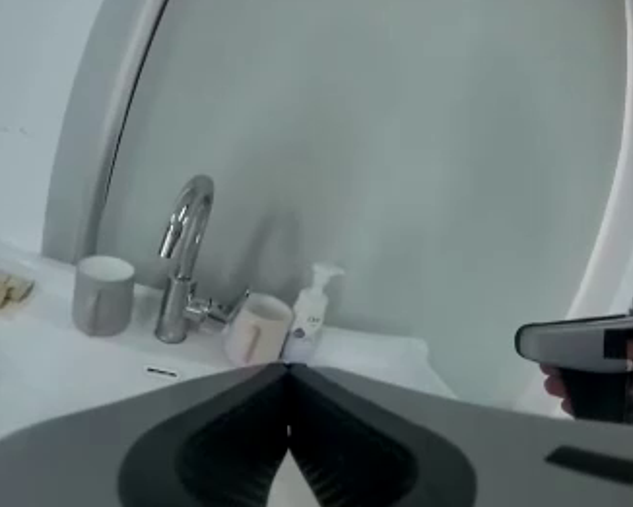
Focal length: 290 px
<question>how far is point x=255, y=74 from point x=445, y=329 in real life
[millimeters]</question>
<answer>813 millimeters</answer>
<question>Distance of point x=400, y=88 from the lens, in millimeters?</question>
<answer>587 millimeters</answer>
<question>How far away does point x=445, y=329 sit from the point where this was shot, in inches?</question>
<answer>32.0 inches</answer>
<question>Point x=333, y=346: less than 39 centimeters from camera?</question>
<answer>no</answer>
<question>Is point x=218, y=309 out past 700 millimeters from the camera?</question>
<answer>no</answer>
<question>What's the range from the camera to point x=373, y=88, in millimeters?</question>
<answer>572 millimeters</answer>
